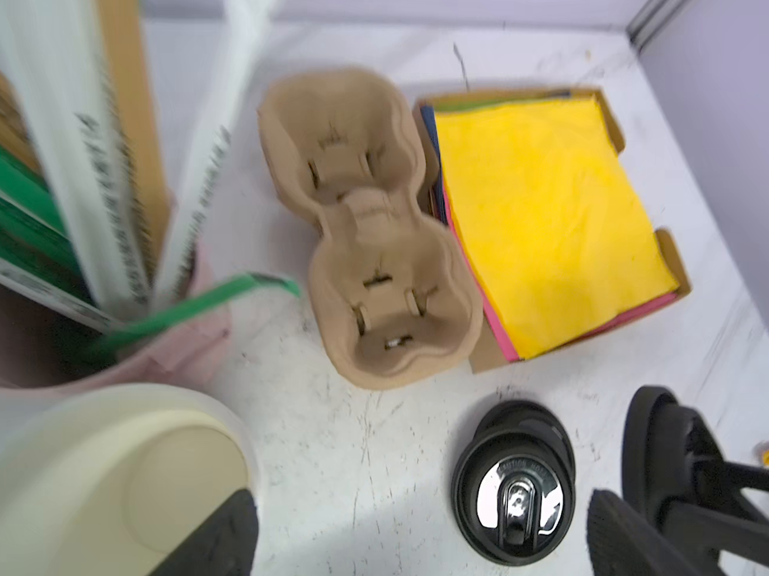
Q: Annotating this image, I draw a line starting at the gripper and ending at the lid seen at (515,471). Does it head left or right?
A: Right
Q: If the image centre were the origin and the x-axis pointed right, would the lid's x value be positive or negative?
A: Positive
